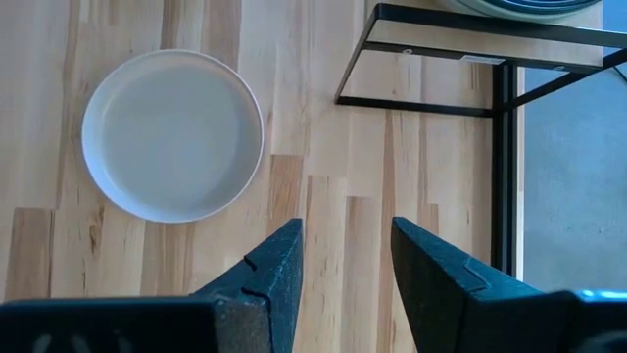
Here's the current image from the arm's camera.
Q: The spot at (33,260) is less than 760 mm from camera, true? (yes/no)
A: Yes.
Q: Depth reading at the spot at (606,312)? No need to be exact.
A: 36 mm.
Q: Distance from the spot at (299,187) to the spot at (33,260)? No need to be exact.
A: 290 mm.
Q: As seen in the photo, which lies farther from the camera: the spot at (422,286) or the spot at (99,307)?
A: The spot at (422,286).
